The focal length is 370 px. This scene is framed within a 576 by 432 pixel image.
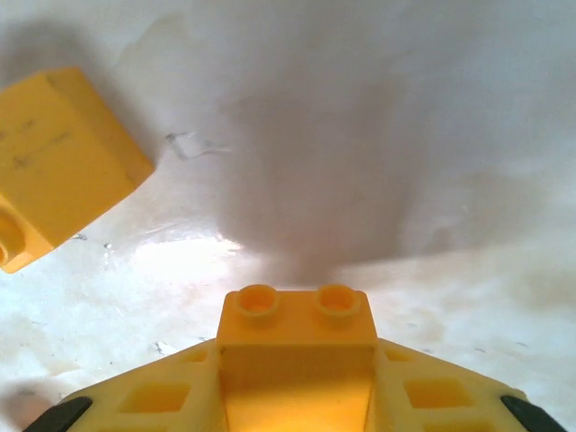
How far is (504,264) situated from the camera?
0.360 ft

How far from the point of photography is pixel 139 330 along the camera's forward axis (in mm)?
130

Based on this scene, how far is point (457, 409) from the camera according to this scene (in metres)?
0.060

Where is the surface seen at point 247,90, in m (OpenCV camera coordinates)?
(-0.010, -0.031, 0.091)

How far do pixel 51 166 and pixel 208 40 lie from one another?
45mm

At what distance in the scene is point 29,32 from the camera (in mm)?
87

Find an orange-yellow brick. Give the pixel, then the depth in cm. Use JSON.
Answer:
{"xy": [296, 327], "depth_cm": 8.0}

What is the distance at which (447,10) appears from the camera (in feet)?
0.264

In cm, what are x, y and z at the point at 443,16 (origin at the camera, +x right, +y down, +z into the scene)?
(3.5, -4.4, 8.1)

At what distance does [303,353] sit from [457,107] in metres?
0.069

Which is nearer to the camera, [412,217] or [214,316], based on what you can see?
[412,217]

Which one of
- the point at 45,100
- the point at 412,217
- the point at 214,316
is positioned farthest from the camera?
the point at 214,316

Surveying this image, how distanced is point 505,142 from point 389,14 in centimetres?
4.4

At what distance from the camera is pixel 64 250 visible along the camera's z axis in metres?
0.116

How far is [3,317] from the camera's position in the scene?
0.430 ft

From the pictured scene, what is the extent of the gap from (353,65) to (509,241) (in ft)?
0.224

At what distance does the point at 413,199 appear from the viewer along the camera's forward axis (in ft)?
0.334
